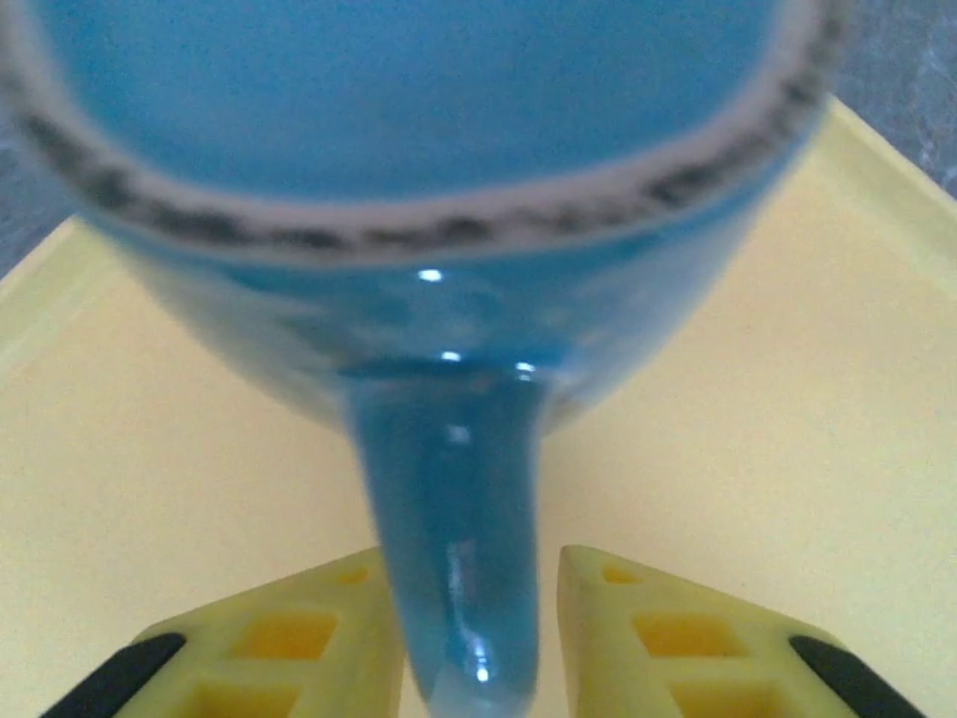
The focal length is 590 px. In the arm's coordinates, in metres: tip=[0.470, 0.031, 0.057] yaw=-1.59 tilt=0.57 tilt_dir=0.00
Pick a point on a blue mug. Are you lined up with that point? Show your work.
Blue mug: at (449, 225)
Spot straight below the gripper: (489, 532)
Gap right in the picture ≈ -0.008 m
Gap up in the picture ≈ 0.067 m
Picture right, in the arm's axes = (cos(yaw), sin(yaw)) = (cos(-1.59), sin(-1.59)) = (-0.019, -1.000)
Picture up, in the arm's axes = (-sin(yaw), cos(yaw)) = (1.000, -0.019)
Move = gap right × picture right + gap up × picture up = -0.008 × (-0.019, -1.000) + 0.067 × (1.000, -0.019) = (0.067, 0.007) m
New position = tip + move = (0.470, 0.031) + (0.067, 0.007) = (0.537, 0.038) m
Distance to move = √(0.067² + 0.007²) = 0.067 m
Lined up (within 0.02 m)? 0.067 ≥ 0.02, so no
